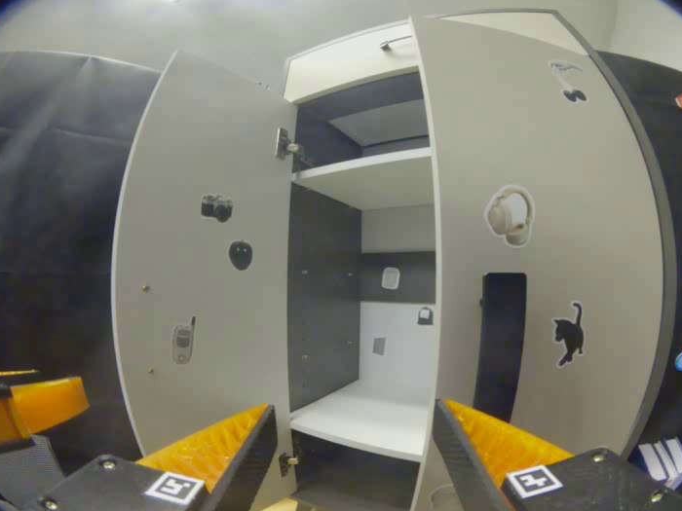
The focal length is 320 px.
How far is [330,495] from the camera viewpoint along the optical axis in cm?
41.1

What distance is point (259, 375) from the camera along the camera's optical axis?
39.7 cm

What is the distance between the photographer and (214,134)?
34.5 cm

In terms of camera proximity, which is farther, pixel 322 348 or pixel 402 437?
pixel 322 348

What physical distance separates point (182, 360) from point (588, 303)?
1.385 ft

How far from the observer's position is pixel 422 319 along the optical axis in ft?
2.089

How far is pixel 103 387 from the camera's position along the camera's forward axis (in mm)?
459

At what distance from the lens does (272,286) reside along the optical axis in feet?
1.419

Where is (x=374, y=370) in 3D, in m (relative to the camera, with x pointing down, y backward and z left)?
(0.300, -0.671, -0.077)

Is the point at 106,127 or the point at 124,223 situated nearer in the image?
the point at 124,223

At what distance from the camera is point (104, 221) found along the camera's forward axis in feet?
1.860

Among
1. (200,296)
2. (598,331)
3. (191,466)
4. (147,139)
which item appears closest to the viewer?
(191,466)

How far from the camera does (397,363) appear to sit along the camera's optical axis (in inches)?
25.64

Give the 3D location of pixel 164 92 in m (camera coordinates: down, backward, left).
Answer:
(-0.219, -0.276, 0.206)

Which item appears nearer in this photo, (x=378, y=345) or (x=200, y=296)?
(x=200, y=296)

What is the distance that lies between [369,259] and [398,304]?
12.8 centimetres

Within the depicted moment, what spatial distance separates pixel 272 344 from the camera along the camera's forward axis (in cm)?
42.6

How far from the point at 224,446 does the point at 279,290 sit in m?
0.351

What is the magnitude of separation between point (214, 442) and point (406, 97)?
560mm

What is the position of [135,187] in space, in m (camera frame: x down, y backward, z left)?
(-0.082, -0.261, 0.207)

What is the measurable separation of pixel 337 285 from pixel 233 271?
26.6cm

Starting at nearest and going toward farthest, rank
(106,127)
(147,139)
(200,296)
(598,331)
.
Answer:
(598,331) → (147,139) → (200,296) → (106,127)

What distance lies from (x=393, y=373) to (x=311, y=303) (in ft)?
0.977
